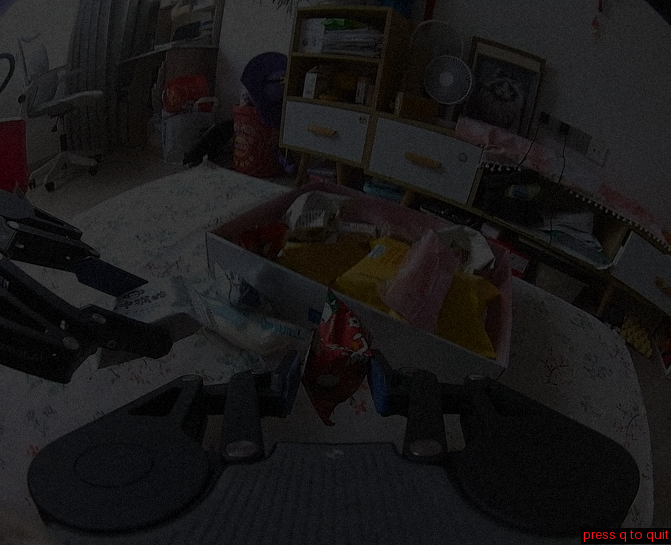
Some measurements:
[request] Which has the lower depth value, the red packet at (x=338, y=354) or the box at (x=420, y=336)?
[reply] The red packet.
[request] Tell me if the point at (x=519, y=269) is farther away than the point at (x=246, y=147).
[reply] No.
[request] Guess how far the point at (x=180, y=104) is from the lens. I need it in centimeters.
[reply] Around 126.2 centimetres.
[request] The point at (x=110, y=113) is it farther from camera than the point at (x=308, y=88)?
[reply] Yes.
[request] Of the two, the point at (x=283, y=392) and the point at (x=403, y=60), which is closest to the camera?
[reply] The point at (x=283, y=392).
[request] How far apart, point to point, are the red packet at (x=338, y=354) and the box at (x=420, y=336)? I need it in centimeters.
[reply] Around 8.2 centimetres.
